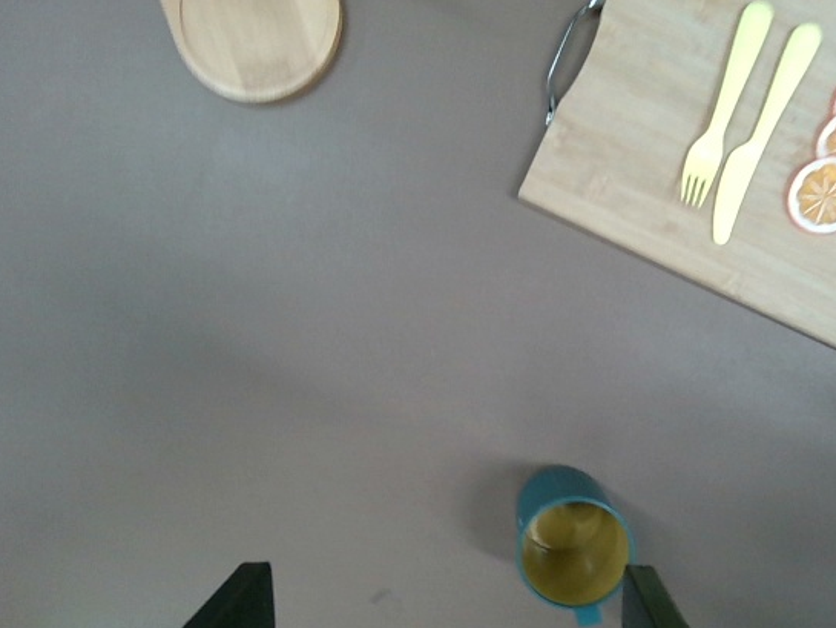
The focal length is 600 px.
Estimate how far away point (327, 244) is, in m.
0.494
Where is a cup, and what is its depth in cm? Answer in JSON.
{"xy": [574, 536], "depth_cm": 48.7}
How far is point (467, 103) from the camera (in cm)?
48.0
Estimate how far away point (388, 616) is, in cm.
52.3
